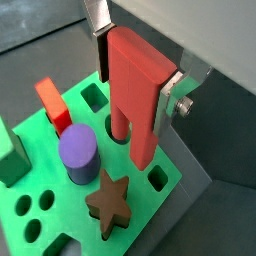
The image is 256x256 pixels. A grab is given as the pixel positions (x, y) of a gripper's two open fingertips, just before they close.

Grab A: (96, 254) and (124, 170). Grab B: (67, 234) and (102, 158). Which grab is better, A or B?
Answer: A

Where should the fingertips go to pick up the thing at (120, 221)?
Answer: [[80, 216], [135, 200]]

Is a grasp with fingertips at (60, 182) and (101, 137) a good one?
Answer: Yes

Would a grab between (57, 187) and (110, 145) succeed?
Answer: Yes

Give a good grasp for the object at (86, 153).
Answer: [[57, 172], [104, 144]]

